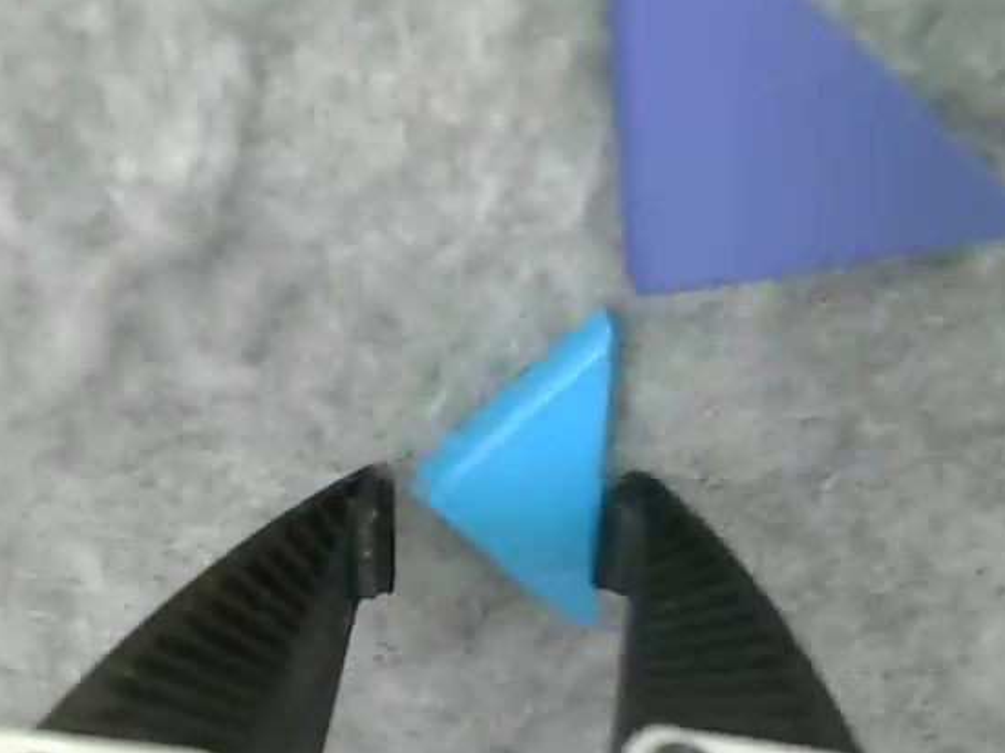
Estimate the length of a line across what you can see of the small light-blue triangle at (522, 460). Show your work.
True size ≈ 2.4 cm
Edge pixels: (430, 452), (606, 469)
Size in the image = √((606 − 430)² + (469 − 452)²) = 177 px
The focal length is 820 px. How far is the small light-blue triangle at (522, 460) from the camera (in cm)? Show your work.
Distance from the camera = focal length × true size / size in the image = 820 × 2.4 / 177 = 11.1 cm
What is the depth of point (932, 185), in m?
0.093
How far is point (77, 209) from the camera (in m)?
0.098
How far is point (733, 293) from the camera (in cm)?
10.6
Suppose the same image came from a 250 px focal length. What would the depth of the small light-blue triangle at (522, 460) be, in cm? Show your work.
Distance from the camera = focal length × true size / size in the image = 250 × 2.4 / 177 = 3.4 cm
